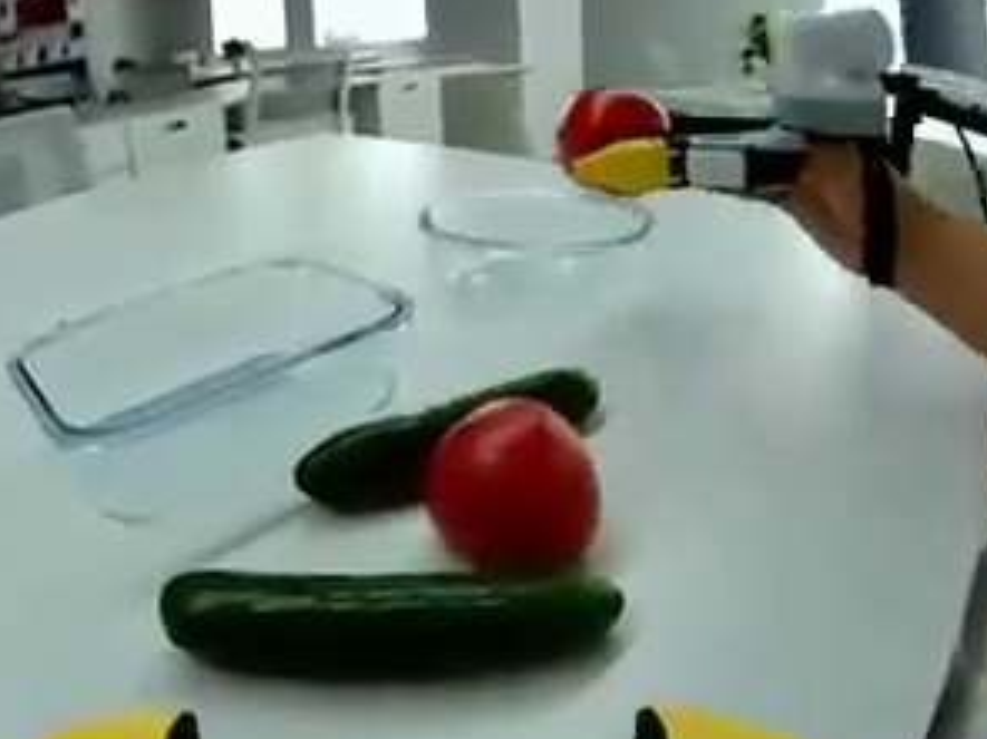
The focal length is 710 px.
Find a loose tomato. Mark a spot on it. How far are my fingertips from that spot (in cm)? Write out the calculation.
Where the fingertips would meet: pixel (400, 639), depth ≈ 12.4 cm
Loose tomato: pixel (513, 486), depth ≈ 24.1 cm
Forward = object depth - fingertip depth = 24.1 - 12.4 = 11.7 cm
Right of the fingertips ≈ 3.7 cm
Down from the fingertips ≈ -0.9 cm
Distance = sqrt(forward^2 + right^2 + down^2) = sqrt(11.7^2 + 3.7^2 + (-0.9)^2) = 12.3 cm
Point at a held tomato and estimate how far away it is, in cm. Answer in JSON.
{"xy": [610, 122], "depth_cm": 39.1}
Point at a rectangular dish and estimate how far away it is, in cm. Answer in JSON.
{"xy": [212, 346], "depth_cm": 42.1}
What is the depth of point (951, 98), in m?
0.637
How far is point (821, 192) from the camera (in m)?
0.347
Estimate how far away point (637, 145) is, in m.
0.368
